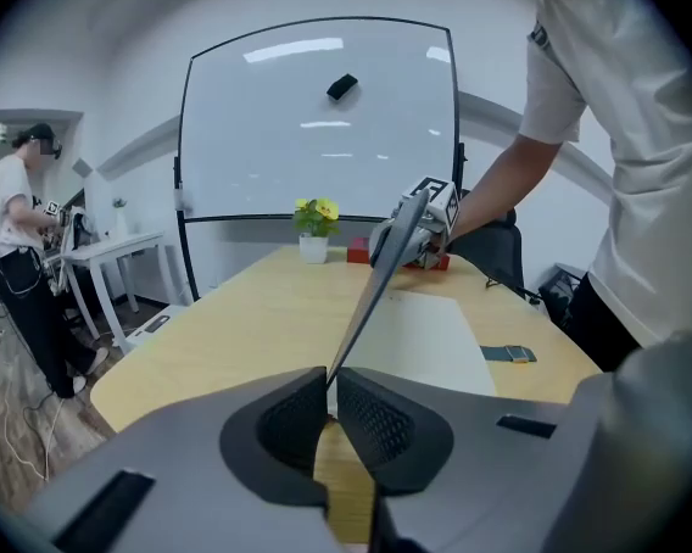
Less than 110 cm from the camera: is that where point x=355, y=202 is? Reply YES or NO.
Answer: YES.
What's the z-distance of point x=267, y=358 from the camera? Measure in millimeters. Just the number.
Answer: 174
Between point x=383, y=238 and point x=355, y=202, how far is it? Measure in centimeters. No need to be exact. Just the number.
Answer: 41
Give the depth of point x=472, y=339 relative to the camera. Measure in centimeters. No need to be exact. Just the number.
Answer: 21
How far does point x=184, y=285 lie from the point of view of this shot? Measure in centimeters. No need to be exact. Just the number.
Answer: 122
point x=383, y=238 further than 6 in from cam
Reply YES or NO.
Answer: YES.
